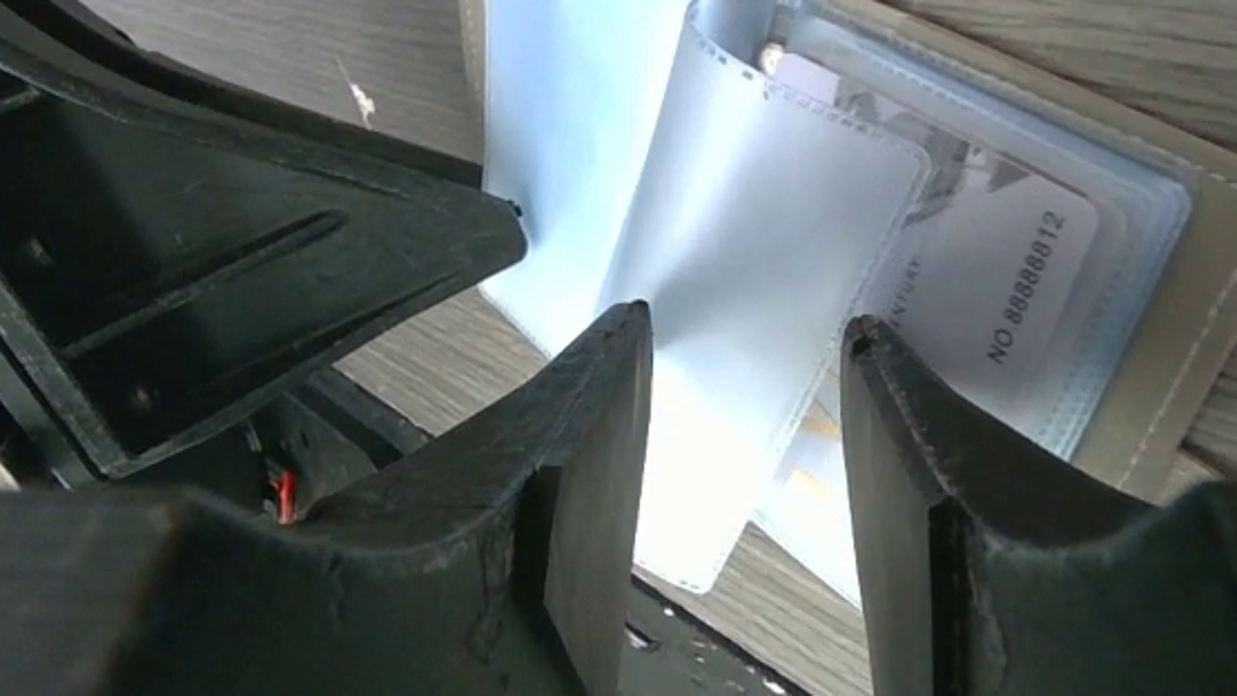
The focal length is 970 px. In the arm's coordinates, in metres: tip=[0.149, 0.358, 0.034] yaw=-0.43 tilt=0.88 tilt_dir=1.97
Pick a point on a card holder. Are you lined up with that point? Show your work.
Card holder: at (750, 190)
Going straight down, the gripper lands at: (783, 316)
Gap right in the picture ≈ -0.006 m
Gap up in the picture ≈ 0.020 m
Picture right, in the arm's axes = (cos(yaw), sin(yaw)) = (cos(-0.43), sin(-0.43)) = (0.909, -0.417)
Picture up, in the arm's axes = (-sin(yaw), cos(yaw)) = (0.417, 0.909)
Move = gap right × picture right + gap up × picture up = -0.006 × (0.909, -0.417) + 0.020 × (0.417, 0.909) = (0.003, 0.021) m
Target = tip + move = (0.149, 0.358) + (0.003, 0.021) = (0.152, 0.379) m
Length of the move = √(0.003² + 0.021²) = 0.021 m
Lined up (within 0.02 m)? 0.021 ≥ 0.02, so no
